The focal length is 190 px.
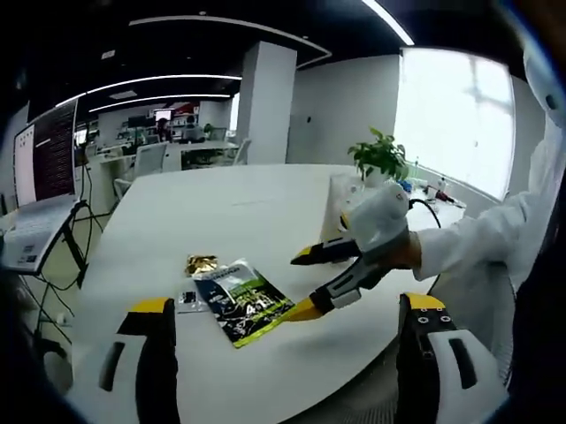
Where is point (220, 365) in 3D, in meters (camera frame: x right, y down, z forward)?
(-0.084, 0.196, 0.168)

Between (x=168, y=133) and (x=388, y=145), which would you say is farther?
(x=168, y=133)

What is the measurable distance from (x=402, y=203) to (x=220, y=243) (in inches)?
14.90

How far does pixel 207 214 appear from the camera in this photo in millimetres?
538

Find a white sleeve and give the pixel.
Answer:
(486, 238)

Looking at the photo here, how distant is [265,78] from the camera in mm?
2514

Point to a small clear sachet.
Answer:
[188,300]

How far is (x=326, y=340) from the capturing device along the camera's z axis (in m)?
0.220

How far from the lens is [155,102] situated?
3.659 meters

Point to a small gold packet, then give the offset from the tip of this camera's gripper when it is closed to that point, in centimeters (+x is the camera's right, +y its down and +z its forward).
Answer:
(202, 263), offset (-16.9, 5.4, 21.8)

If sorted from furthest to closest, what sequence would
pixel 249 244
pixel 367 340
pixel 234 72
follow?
pixel 234 72
pixel 249 244
pixel 367 340

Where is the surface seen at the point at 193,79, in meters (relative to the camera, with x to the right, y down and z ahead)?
(-2.615, -3.726, 3.766)

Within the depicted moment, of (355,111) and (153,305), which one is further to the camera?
(355,111)

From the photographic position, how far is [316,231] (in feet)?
1.655

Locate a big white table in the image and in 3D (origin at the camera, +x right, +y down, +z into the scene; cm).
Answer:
(265, 212), at (-6.6, 0.1, 58.7)

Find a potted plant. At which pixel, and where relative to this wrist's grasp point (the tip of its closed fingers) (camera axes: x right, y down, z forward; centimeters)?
[380,157], offset (54.3, -36.3, 82.4)

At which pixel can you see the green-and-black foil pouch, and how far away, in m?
(243, 300), 0.276 m

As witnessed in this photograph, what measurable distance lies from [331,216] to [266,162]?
9.800 ft

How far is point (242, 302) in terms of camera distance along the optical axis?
272 mm

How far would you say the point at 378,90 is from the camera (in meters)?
2.175

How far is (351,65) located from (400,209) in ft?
11.698

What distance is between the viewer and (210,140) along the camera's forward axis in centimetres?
346.6

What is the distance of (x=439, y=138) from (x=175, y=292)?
2777 millimetres
